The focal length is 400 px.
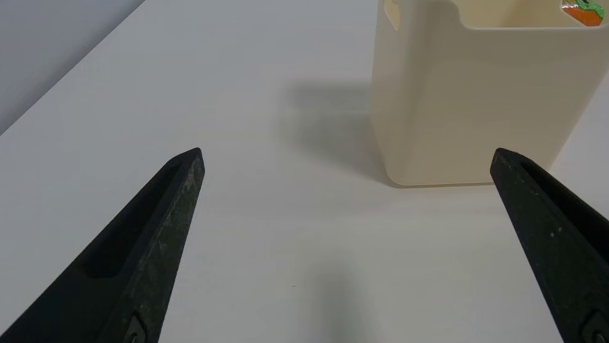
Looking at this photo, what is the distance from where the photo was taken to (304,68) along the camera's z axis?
38.5 centimetres

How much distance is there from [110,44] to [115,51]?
2.0 cm

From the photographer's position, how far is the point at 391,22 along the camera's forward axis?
0.717 feet

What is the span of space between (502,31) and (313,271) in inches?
6.04

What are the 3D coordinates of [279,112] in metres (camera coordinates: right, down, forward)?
(-0.021, -0.048, 0.326)

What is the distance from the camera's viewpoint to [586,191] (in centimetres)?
25.9

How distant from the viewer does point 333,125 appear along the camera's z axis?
312 millimetres

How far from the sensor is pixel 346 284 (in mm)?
207

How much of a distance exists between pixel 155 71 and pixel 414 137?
0.879 ft

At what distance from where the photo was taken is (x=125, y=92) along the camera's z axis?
352 millimetres

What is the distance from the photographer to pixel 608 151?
0.289 m

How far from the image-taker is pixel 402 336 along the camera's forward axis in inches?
7.31

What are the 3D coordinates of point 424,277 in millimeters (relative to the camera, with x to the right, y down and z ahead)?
(64, 57, 209)

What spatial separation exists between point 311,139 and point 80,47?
0.927ft

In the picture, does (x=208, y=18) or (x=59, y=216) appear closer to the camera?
(x=59, y=216)

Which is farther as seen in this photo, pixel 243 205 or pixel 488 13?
pixel 488 13

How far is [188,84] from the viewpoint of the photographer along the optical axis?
36.1 centimetres

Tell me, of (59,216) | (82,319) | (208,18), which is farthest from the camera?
(208,18)

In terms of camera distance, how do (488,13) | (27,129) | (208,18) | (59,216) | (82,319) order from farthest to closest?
(208,18) > (27,129) > (488,13) > (59,216) > (82,319)

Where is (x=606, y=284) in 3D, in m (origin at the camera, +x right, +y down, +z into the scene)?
(0.057, 0.021, 0.072)

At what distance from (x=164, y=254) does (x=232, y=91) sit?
0.913ft

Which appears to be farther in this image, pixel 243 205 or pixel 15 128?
pixel 15 128

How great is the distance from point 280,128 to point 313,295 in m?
0.147
